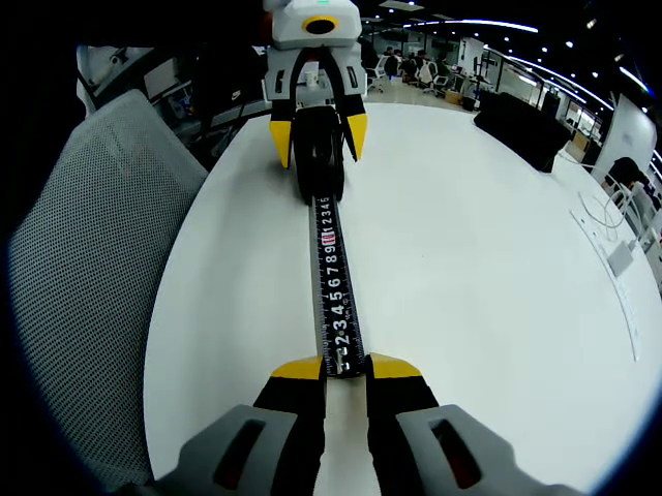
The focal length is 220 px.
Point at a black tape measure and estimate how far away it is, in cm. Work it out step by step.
Position in the image: (338, 319)
Edges: (317, 290), (351, 284)
Span in the image = √((351 - 317)² + (290 - 284)²) = 35 px
Real span ≈ 2.3 cm
Distance from the camera = focal length × real span / span in the image = 220 × 2.3 / 35 = 14.5 cm
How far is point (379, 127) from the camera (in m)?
0.345
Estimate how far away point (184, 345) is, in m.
0.126
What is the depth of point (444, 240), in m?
0.180
